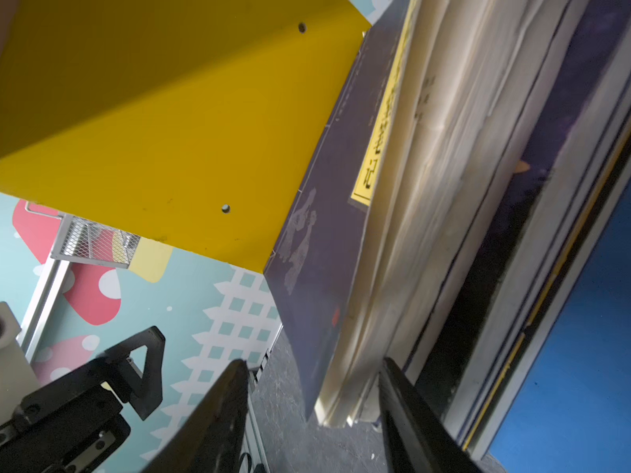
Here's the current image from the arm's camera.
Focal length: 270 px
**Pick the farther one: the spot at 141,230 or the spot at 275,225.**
spot at 275,225

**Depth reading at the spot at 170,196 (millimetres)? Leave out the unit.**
171

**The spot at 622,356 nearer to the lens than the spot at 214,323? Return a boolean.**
true

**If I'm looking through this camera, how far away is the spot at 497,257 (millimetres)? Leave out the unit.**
99

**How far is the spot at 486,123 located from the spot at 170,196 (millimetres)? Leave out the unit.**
174

